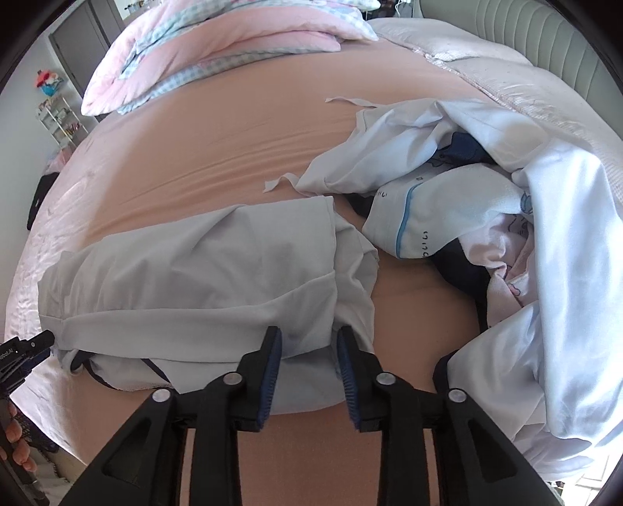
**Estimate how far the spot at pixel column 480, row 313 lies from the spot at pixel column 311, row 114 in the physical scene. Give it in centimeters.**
29.1 centimetres.

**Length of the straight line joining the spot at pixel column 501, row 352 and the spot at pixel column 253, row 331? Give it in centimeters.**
12.3 centimetres.

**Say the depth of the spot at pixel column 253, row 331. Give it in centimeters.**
11.4 centimetres.

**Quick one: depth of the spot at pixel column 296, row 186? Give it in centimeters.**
19.6 centimetres.

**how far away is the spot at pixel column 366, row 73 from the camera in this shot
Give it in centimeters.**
32.1 centimetres.

